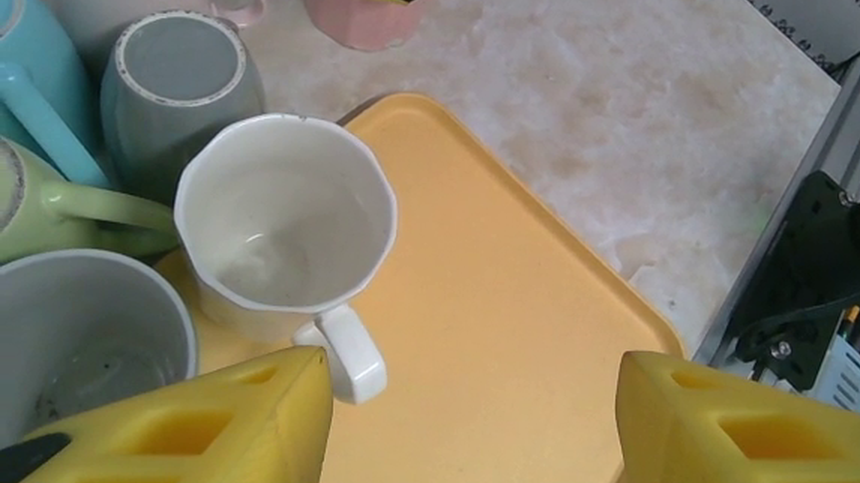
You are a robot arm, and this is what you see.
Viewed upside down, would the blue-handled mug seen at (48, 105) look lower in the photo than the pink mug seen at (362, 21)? No
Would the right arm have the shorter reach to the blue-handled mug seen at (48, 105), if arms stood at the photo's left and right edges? No
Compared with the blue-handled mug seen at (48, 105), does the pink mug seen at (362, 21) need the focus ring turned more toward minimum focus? No
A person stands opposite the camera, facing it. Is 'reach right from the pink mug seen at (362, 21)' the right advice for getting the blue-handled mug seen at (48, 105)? Yes
